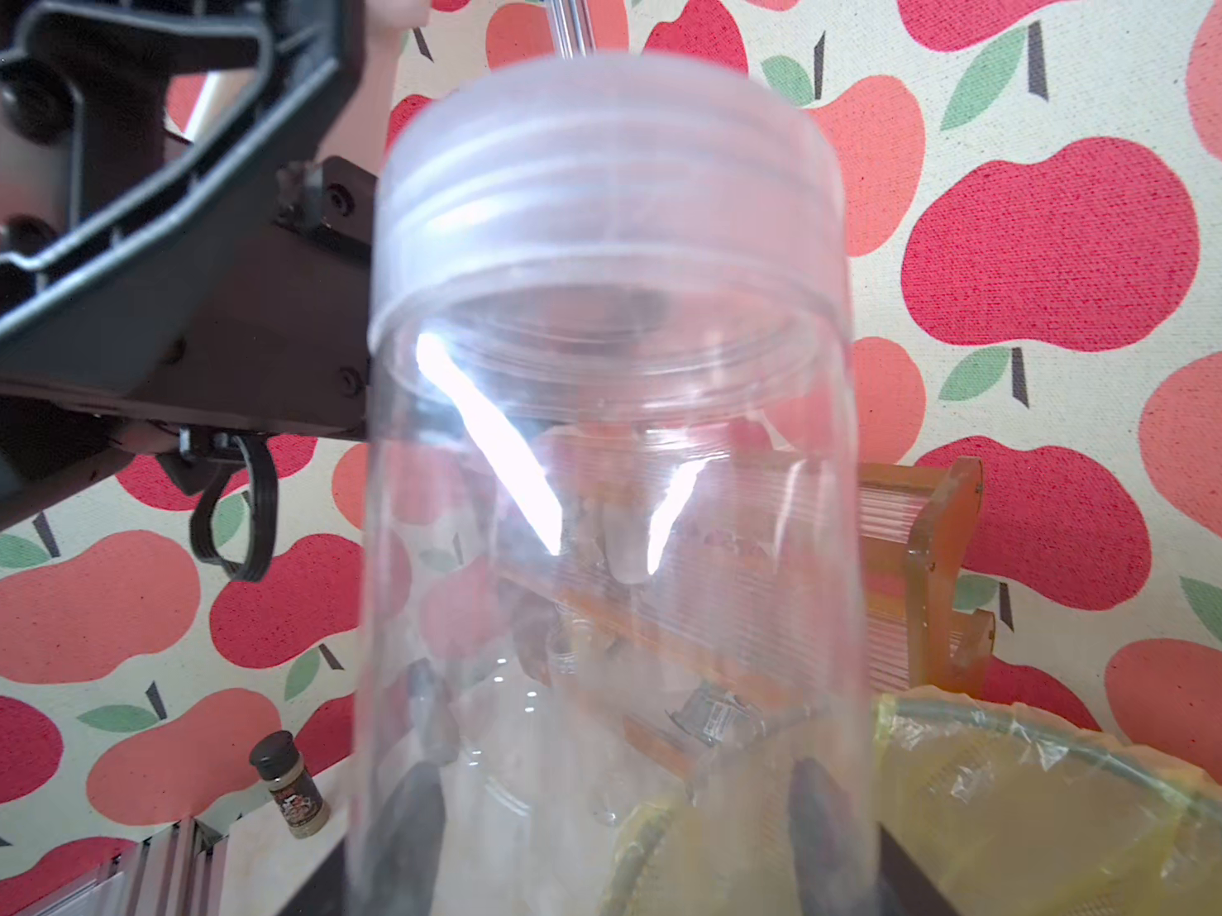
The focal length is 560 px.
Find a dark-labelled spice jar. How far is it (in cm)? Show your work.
Location: (276, 759)
Opposite edges: (265, 737), (313, 833)
Size in pixels = √((313 − 265)² + (833 − 737)²) = 107 px
Real size ≈ 11.3 cm
Depth = focal length × real size / size in pixels = 560 × 11.3 / 107 = 59.1 cm
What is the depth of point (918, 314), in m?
0.490
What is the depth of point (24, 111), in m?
0.071
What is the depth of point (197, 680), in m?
0.645
